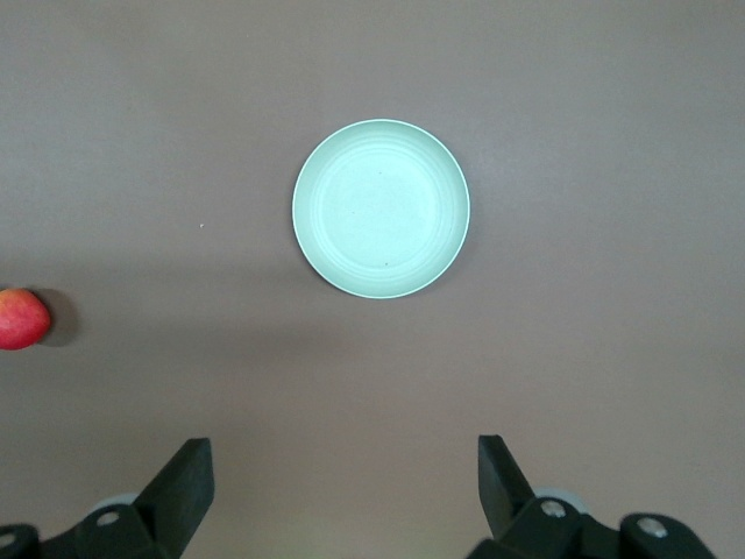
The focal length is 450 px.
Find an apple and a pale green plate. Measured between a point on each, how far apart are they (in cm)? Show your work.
Apple: at (25, 315), depth ≈ 56.2 cm
Pale green plate: at (381, 210), depth ≈ 59.1 cm
Gap in the image plane ≈ 46.9 cm
Depth gap = 59.1 - 56.2 = 2.9 cm
Total distance = √(gap in the image plane² + depth gap²) = √(46.9² + 2.9²) = 47.0 cm
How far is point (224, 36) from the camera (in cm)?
56.1
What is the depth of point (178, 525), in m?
0.12
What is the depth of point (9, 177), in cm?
58.6
